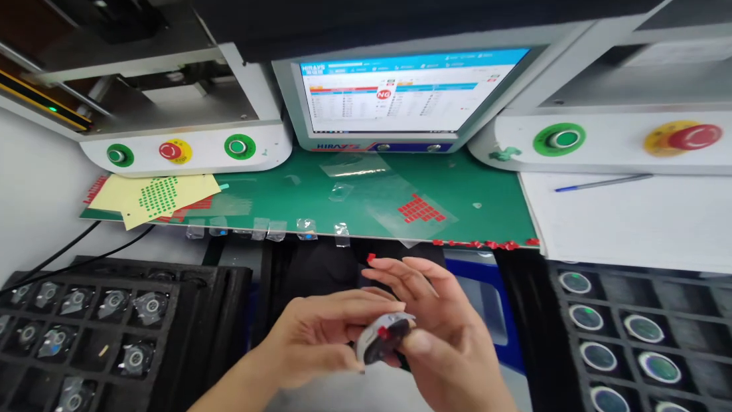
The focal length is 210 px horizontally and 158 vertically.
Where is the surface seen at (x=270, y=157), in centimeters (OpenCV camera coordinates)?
(-17.1, -11.7, 35.0)

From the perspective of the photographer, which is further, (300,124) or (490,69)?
(300,124)

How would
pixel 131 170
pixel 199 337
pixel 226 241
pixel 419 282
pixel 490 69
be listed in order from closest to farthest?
1. pixel 419 282
2. pixel 490 69
3. pixel 199 337
4. pixel 131 170
5. pixel 226 241

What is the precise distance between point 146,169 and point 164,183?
46mm

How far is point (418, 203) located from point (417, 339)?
0.288 metres

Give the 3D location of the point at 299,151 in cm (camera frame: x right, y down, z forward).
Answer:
(-13.8, -15.2, 42.0)

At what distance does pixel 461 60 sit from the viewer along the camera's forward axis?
0.241 m

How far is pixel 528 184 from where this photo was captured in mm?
425

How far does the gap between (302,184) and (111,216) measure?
0.406 m

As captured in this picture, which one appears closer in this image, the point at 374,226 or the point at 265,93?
the point at 265,93

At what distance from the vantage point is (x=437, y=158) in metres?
0.432

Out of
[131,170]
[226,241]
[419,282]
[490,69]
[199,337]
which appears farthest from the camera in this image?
[226,241]

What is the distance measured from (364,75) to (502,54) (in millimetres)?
126

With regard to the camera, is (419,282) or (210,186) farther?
(210,186)

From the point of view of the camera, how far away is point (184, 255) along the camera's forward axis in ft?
2.096

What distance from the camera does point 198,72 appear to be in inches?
12.45

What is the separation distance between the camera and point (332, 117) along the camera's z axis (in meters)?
0.310

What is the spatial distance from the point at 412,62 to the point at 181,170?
1.391 feet

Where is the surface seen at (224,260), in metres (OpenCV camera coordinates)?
(-0.661, 0.350, 0.880)

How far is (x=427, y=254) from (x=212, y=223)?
1.281 ft

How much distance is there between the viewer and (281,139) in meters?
0.342

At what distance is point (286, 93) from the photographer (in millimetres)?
248

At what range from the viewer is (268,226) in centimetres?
33.9
